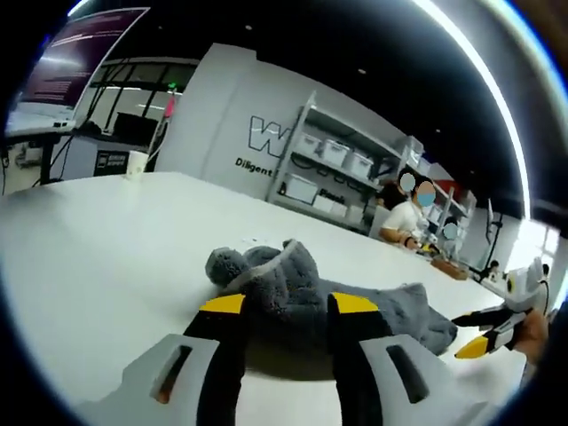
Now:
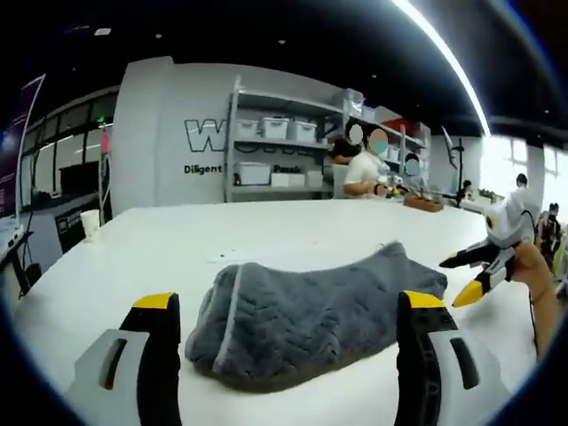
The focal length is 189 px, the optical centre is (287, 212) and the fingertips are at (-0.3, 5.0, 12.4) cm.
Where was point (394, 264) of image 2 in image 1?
[415, 302]
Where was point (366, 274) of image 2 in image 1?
[389, 299]
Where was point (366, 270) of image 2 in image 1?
[390, 296]
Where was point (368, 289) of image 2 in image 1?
[389, 311]
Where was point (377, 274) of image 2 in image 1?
[399, 303]
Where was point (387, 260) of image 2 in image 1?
[409, 296]
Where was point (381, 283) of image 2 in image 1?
[402, 311]
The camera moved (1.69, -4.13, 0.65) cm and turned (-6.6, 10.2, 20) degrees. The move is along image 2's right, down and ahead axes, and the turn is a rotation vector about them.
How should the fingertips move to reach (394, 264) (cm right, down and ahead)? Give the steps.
In image 1: (415, 302)
Lens distortion: significant, but it mostly cancels in the depth
Corrected for the turn = (415, 302) rotated by (6.6, -10.2, -20) degrees = (384, 233)
Disparity in y = 233 - 264 = -31 px
Pixels from centre = 233 - 212 = 21 px
Depth = (focal length * move down - pixels from centre * move ahead) / disparity = (189 * (-4.13) - 21 * 0.65) / (-31) = (-780.57 - 13.65) / (-31) = -794.22 / (-31) = 25.6 cm
Right of the camera ~ 16.9 cm
Down from the camera ~ 8.3 cm
Offset = (right, down, depth) - fingertips = (16.9, 8.3, 25.6) - (-0.3, 5.0, 12.4) = (17.2, 3.3, 13.2) cm
Between the fingers? no
